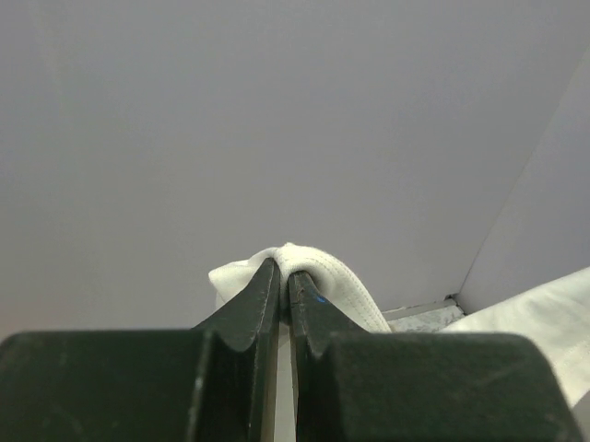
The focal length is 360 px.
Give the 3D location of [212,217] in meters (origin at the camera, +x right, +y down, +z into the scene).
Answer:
(-0.125, -0.011, 0.603)

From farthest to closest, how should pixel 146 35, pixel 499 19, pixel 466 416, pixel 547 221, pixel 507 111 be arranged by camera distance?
1. pixel 547 221
2. pixel 507 111
3. pixel 499 19
4. pixel 146 35
5. pixel 466 416

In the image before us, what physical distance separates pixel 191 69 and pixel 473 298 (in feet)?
2.804

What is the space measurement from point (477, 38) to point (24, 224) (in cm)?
73.2

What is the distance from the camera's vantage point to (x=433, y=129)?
63.3 cm

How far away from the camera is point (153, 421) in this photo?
29mm

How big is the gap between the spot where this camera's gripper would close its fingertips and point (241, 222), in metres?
0.485

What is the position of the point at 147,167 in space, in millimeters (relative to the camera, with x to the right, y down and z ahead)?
(-202, -83, 521)

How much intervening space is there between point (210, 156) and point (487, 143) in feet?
1.719

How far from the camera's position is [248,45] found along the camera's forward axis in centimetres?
46.6

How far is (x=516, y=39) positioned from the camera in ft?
1.887

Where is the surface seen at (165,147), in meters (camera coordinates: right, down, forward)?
(-0.174, -0.109, 0.512)

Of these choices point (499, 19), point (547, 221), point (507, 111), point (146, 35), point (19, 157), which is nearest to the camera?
point (146, 35)

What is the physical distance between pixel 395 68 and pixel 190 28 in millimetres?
303

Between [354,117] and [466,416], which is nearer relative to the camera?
[466,416]

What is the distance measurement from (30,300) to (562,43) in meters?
0.986

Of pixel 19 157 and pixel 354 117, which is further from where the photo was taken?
pixel 354 117

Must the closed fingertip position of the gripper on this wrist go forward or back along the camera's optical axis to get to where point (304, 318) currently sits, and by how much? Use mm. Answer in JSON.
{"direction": "back", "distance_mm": 64}

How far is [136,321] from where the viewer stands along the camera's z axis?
682mm

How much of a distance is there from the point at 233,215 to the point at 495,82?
1.646 ft

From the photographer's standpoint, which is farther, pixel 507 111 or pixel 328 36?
pixel 507 111

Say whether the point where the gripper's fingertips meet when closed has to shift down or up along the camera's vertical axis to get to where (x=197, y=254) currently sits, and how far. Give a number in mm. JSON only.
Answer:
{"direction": "down", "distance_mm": 35}

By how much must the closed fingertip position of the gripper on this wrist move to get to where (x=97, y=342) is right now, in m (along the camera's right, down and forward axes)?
(-0.016, -0.007, -0.117)

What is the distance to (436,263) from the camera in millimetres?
870

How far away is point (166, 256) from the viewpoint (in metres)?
0.619

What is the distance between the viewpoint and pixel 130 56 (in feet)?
1.422

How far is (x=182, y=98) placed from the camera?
0.480 meters
